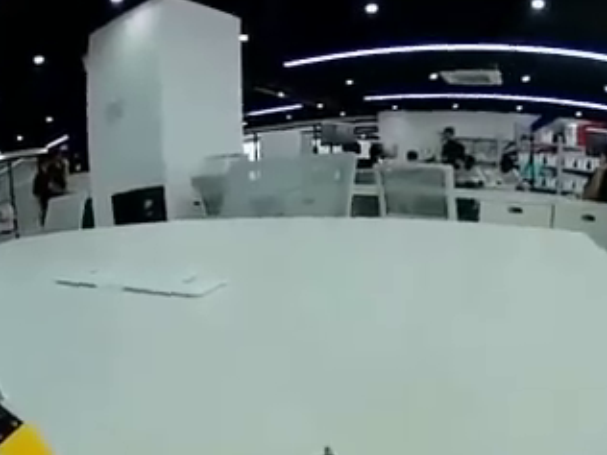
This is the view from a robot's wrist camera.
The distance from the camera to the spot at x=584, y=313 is twenty-seven centimetres.
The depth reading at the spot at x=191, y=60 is three hundred eighteen centimetres.
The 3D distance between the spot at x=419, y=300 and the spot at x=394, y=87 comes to five hundred ninety-five centimetres.
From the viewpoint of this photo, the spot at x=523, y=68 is four hundred ninety-six centimetres away.
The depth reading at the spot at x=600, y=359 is nineteen centimetres.
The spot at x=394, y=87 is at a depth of five hundred seventy-two centimetres.
